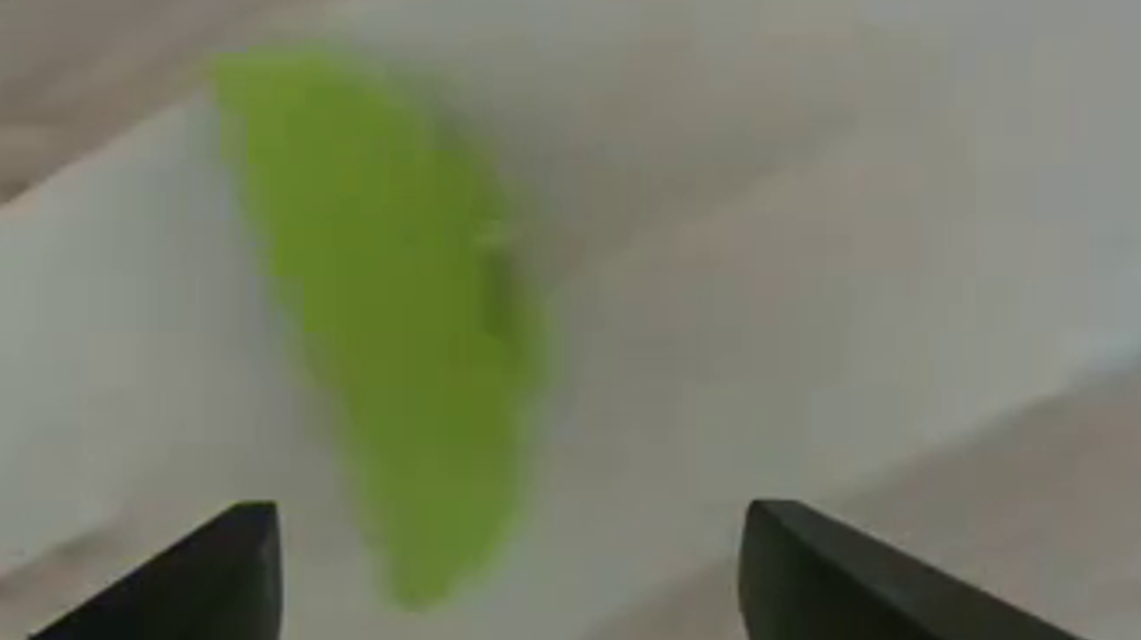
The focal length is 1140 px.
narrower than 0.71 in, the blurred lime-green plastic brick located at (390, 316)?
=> no
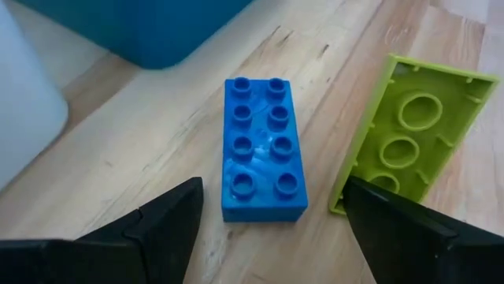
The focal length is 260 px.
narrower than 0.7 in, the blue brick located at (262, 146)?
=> no
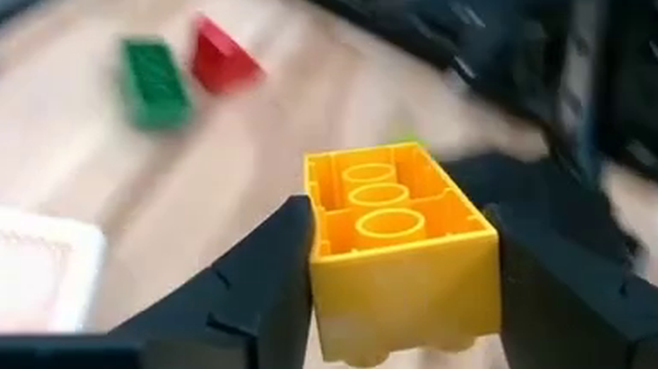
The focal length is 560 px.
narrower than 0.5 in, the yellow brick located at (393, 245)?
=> no
